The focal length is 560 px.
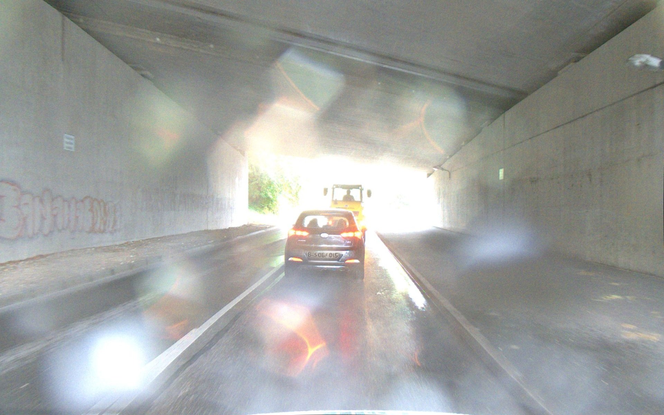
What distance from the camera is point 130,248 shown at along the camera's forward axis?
17614mm

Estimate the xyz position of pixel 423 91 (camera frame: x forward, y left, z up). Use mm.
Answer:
(23789, -3660, 4575)

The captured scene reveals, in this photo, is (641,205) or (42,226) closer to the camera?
(641,205)

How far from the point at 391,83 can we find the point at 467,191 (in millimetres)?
10661

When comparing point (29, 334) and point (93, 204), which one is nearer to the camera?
point (29, 334)

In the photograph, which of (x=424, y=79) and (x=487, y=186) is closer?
(x=424, y=79)

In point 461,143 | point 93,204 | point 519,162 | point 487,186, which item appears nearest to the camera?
point 93,204

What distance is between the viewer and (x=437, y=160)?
135 ft

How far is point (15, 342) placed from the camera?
20.2 ft

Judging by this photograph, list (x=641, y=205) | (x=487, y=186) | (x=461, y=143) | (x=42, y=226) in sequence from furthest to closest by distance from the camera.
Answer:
1. (x=461, y=143)
2. (x=487, y=186)
3. (x=42, y=226)
4. (x=641, y=205)

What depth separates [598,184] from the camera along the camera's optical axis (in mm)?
14637

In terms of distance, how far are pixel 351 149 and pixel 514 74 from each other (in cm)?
1857

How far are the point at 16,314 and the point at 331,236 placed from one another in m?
5.62

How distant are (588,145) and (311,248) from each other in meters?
8.75

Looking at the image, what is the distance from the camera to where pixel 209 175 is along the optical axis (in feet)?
95.9

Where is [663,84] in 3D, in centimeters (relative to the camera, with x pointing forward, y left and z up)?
(1162, -679, 237)

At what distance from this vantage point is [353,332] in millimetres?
11003

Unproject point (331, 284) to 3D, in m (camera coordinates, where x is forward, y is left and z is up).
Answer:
(11.13, 0.13, -1.52)

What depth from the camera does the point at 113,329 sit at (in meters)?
6.87

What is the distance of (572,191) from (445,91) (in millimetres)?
8793

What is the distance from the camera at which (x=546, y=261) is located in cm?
1467

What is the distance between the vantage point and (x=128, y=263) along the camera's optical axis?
1331cm

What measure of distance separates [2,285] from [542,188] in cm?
1580
